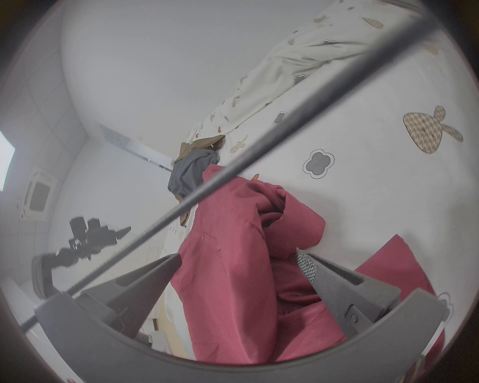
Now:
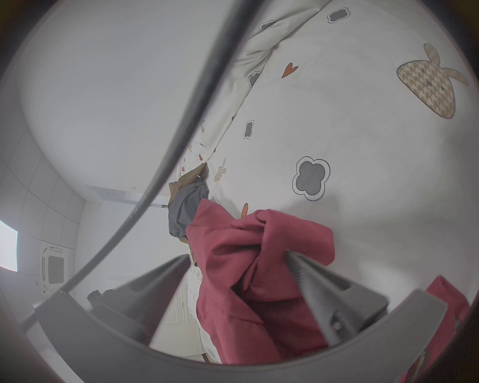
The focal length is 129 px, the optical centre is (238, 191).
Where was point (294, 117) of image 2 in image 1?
[321, 120]
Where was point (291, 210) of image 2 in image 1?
[297, 183]
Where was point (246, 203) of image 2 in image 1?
[257, 174]
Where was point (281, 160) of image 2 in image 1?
[300, 147]
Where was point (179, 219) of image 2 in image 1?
[183, 176]
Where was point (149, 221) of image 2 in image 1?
[143, 175]
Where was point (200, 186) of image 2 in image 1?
[212, 154]
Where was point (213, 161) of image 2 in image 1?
[233, 136]
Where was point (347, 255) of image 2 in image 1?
[331, 219]
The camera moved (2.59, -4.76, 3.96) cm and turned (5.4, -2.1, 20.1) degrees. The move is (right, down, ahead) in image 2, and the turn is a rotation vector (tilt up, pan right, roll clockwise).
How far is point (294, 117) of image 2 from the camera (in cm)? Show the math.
In image 1: (321, 120)
Lens distortion: too large to triangulate
Depth by eye: about 14.9 cm
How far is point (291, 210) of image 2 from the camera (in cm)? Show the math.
In image 1: (297, 183)
Lens distortion: small
With the camera's turn undone = (297, 183) rotated by (-5.4, 2.1, -20.1) degrees = (298, 174)
Shift in y = 174 - 210 = -36 px
Pixels from centre = 174 - 191 = -17 px
Depth = (focal length * move down - pixels from centre * move ahead) / shift = (129 * (-4.76) - (-17) * 3.96) / (-36) = (-614.04 - (-67.32)) / (-36) = -546.72 / (-36) = 15.2 cm
